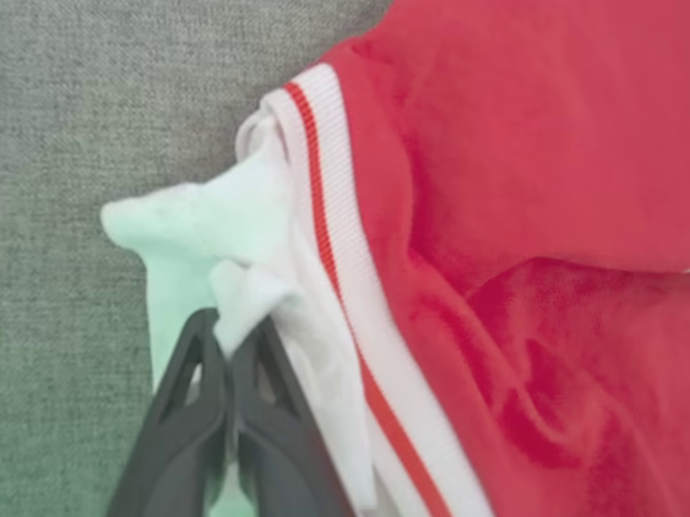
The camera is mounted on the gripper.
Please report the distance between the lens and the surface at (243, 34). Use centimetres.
It's about 12.5cm away.
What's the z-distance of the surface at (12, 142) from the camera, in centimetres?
Around 10.5cm.
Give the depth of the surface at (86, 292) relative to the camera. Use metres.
Approximately 0.106m.
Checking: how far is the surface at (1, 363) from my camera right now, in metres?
The surface at (1, 363) sits about 0.100m away.
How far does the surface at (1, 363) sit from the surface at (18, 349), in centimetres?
Just about 0.4cm.
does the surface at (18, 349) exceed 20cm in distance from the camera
No.
